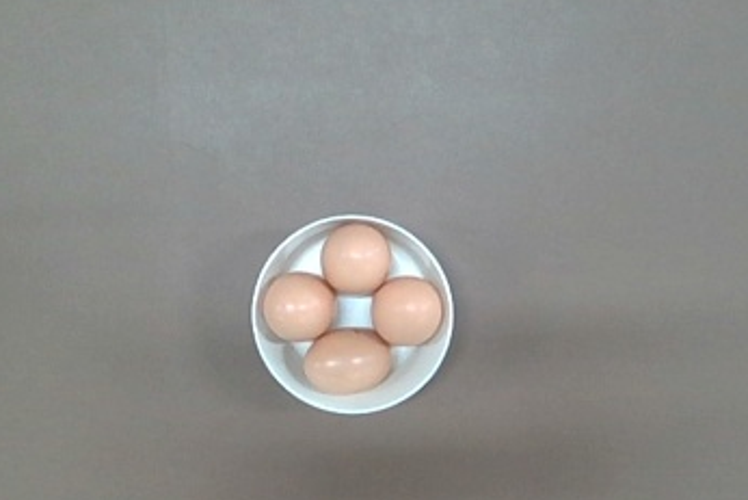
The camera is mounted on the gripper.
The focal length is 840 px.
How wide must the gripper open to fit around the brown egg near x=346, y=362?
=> 5.1 cm
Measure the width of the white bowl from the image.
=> 12.1 cm
